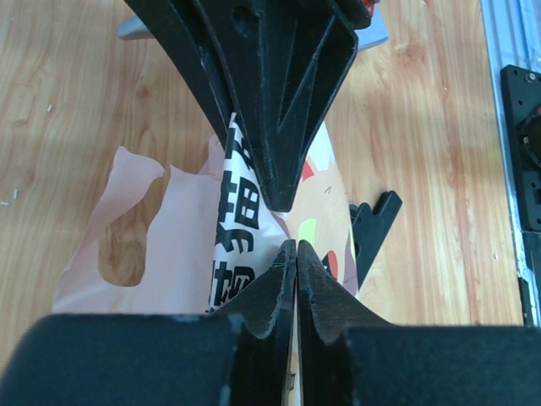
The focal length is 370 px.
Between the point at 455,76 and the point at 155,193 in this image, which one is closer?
the point at 155,193

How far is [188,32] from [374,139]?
256mm

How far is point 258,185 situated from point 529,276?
1.169 ft

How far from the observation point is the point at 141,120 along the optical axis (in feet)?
0.937

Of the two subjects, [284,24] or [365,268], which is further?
[365,268]

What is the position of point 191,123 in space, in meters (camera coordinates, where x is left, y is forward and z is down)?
(0.062, 0.296, -0.063)

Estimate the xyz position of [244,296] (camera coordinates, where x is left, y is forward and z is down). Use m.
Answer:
(0.006, 0.091, 0.023)

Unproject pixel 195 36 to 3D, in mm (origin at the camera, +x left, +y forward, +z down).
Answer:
(24, 122, -54)

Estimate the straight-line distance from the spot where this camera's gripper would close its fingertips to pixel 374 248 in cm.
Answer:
17.5

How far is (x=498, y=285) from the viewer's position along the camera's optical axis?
0.343 meters

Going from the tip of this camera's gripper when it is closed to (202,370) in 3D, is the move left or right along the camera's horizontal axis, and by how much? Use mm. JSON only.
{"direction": "left", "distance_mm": 17}

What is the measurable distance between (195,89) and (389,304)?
0.249 m

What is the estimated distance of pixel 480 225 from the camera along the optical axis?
13.94 inches

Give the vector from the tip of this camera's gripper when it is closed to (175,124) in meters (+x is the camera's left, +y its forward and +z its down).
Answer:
(0.084, 0.143, -0.080)

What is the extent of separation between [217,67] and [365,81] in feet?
0.865

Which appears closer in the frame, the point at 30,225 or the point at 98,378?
the point at 98,378

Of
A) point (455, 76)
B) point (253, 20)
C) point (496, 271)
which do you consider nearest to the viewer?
point (253, 20)

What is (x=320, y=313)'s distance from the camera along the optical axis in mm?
79

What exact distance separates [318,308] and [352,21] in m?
0.117

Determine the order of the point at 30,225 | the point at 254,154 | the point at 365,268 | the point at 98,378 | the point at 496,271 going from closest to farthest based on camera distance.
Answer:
the point at 98,378 < the point at 254,154 < the point at 30,225 < the point at 365,268 < the point at 496,271

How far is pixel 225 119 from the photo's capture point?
0.443ft

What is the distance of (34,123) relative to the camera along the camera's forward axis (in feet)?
0.868

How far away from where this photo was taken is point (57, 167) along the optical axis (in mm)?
262

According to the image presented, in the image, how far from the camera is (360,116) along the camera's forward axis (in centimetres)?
34.4

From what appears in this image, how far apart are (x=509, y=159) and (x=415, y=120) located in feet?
0.416

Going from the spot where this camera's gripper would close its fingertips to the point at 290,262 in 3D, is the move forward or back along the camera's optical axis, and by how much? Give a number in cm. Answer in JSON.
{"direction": "back", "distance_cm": 2.7}

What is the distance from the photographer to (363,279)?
297 mm
